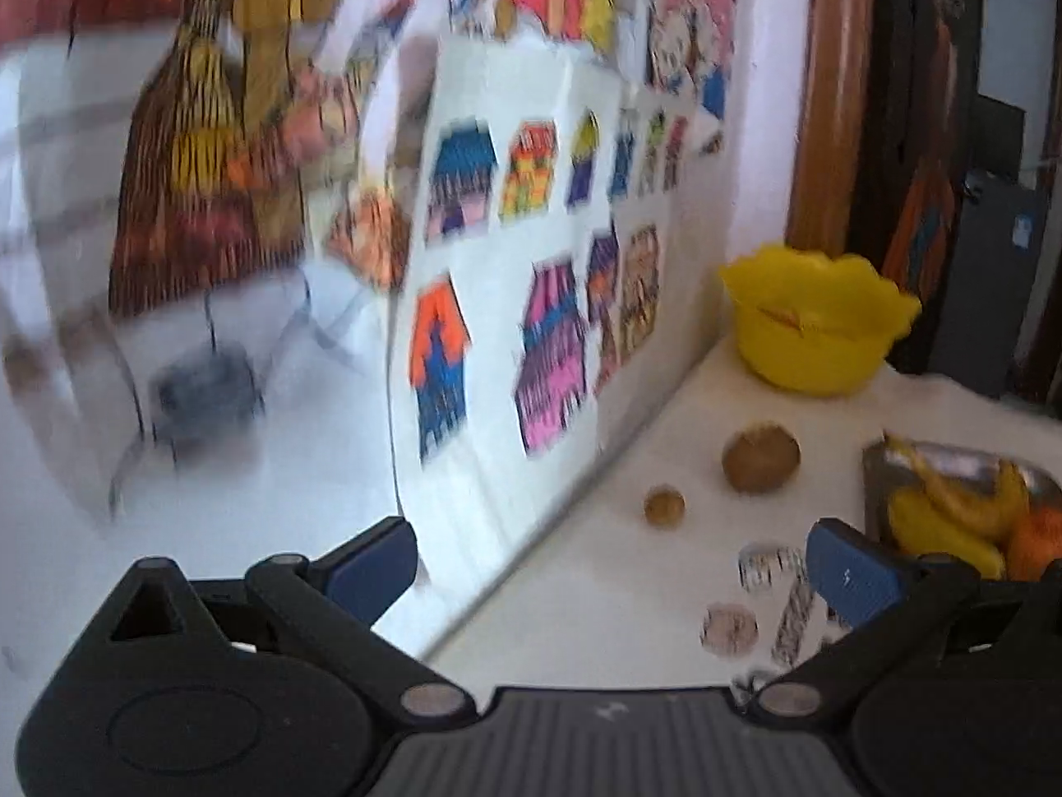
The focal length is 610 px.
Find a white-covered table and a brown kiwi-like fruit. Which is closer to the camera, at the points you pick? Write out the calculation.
White-covered table: at (655, 594), depth ~ 36.2 cm
Brown kiwi-like fruit: at (759, 457), depth ~ 45.4 cm
Depths: 36.2 < 45.4
Closer: white-covered table
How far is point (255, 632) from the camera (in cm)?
7.8
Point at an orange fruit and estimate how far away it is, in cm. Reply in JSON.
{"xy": [1047, 540], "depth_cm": 33.6}
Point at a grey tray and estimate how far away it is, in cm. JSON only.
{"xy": [882, 471], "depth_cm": 49.5}
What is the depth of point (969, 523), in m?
0.375
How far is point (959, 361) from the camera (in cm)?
183.2
